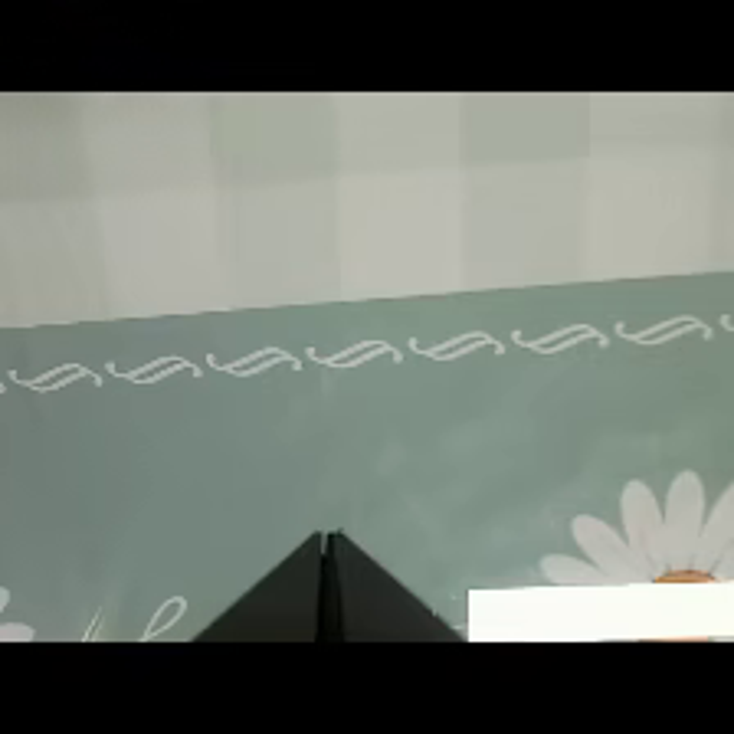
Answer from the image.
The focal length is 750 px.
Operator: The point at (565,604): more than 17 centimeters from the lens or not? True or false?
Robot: True
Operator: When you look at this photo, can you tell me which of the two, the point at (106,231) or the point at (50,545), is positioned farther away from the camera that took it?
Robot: The point at (50,545)
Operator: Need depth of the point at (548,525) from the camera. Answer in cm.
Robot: 30.0 centimeters
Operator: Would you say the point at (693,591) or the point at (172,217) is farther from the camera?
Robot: The point at (693,591)
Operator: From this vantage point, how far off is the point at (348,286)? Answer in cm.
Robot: 26.8 centimeters
